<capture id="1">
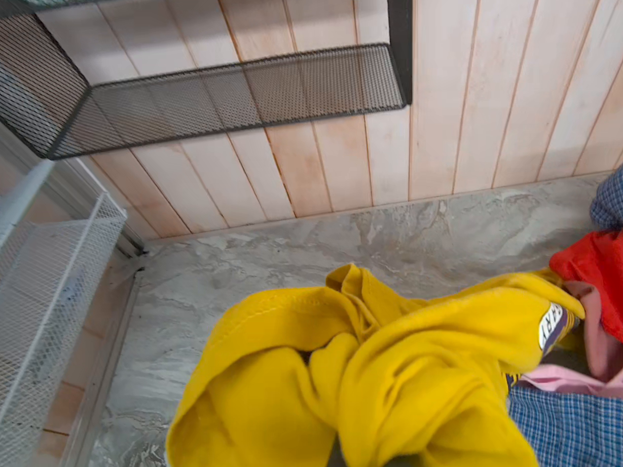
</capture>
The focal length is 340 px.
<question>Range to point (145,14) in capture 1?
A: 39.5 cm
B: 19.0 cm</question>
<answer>A</answer>
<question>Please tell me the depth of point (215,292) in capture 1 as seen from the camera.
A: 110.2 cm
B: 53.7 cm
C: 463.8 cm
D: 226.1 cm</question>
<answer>B</answer>
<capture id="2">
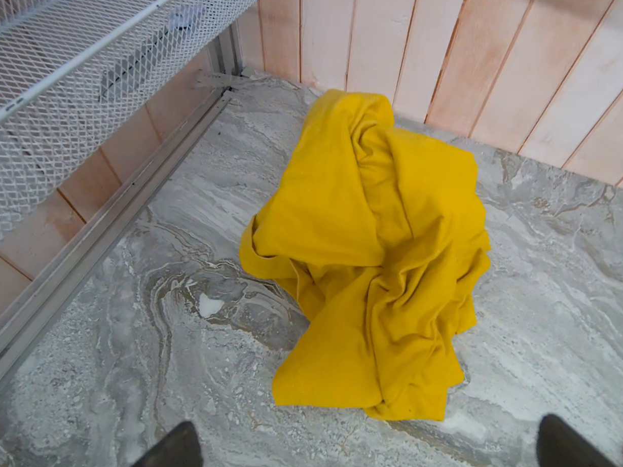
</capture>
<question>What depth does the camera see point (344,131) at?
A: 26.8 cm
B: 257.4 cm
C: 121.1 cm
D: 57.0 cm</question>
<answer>A</answer>
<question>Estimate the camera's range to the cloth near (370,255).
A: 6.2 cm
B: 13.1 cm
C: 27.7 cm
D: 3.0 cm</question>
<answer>C</answer>
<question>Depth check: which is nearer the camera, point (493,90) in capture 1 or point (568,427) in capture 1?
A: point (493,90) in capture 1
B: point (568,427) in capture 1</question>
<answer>B</answer>
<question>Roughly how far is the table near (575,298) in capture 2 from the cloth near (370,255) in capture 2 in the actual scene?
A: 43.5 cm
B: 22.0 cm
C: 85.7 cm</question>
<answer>B</answer>
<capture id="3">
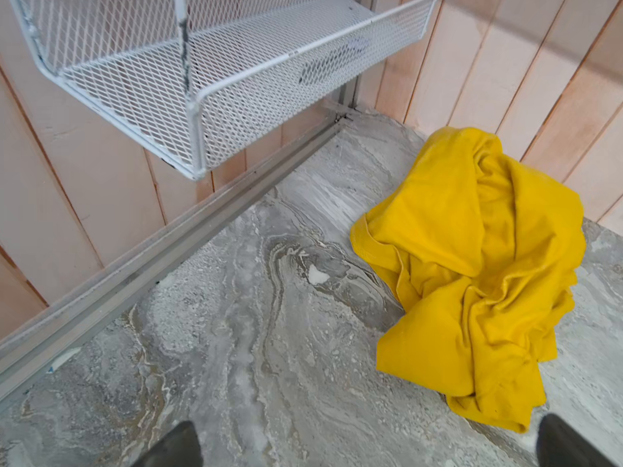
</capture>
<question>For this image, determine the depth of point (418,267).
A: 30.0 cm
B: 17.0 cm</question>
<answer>A</answer>
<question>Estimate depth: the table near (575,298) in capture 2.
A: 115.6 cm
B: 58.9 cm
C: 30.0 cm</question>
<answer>C</answer>
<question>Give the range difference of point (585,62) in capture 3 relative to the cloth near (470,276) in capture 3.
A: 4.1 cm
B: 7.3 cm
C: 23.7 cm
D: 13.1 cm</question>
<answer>B</answer>
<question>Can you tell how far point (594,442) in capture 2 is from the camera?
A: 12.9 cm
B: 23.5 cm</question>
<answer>B</answer>
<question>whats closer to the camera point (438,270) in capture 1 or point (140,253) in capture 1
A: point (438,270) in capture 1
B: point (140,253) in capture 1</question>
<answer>A</answer>
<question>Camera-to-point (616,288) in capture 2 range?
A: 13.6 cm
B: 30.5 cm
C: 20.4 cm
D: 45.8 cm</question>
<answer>B</answer>
